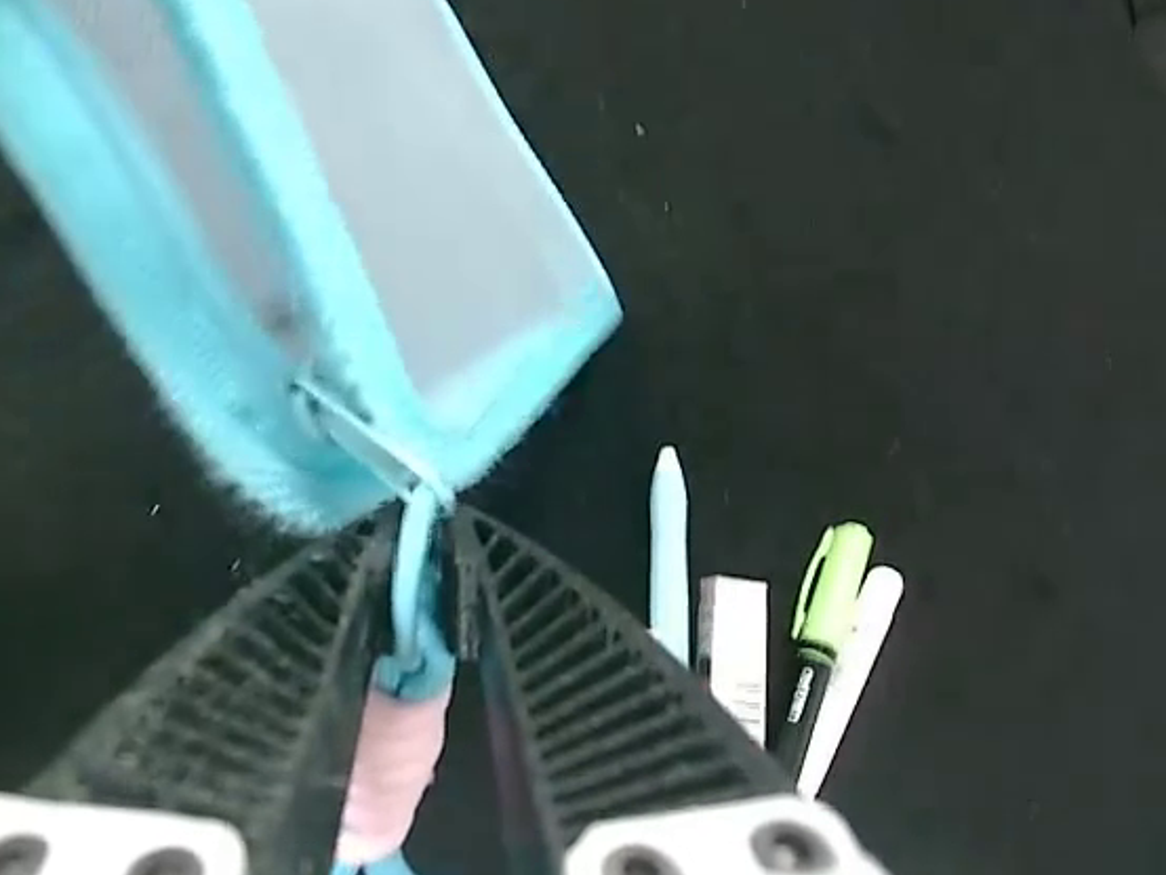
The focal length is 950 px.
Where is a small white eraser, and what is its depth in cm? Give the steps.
Location: (733, 646)
Edges: (697, 660), (767, 660)
Span in the image = 767 - 697 = 70 px
Actual span ~ 2.1 cm
Distance from the camera = focal length * actual span / span in the image = 950 * 2.1 / 70 = 28.5 cm
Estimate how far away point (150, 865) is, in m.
0.073
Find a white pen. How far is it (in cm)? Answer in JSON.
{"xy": [861, 669], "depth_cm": 30.0}
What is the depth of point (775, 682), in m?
0.297
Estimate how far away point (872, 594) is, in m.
0.306
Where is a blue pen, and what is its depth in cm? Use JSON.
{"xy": [672, 550], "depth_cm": 29.8}
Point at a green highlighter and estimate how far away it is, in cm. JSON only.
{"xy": [830, 602], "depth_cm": 29.9}
